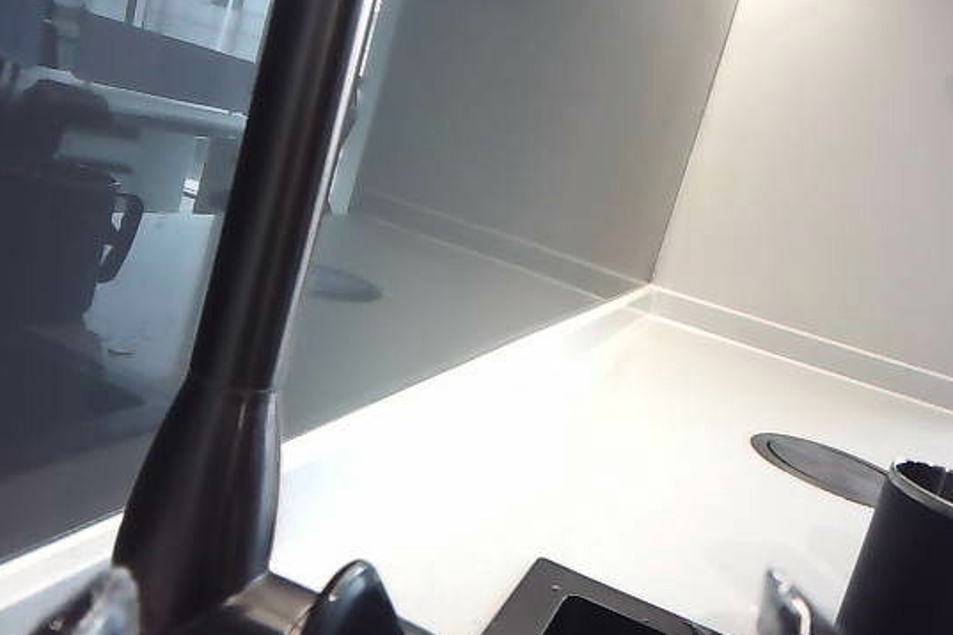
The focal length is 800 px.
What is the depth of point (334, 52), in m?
0.20
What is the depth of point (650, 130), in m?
1.03
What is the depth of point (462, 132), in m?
0.53
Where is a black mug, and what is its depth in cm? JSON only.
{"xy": [47, 240], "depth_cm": 24.7}
